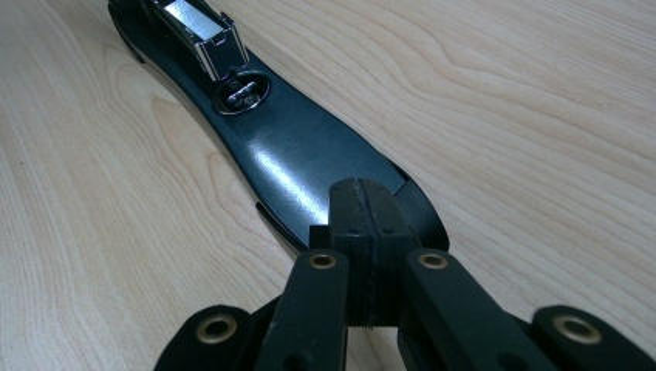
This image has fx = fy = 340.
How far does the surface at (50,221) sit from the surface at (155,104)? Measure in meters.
0.074 meters
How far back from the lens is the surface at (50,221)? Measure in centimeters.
It's about 14.8 centimeters away.
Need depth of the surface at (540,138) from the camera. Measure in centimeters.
Its depth is about 14.0 centimeters.
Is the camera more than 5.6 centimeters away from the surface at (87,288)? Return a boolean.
True
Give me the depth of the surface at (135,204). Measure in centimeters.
I'd say 14.7 centimeters.
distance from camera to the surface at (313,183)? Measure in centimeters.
Depth: 12.6 centimeters.
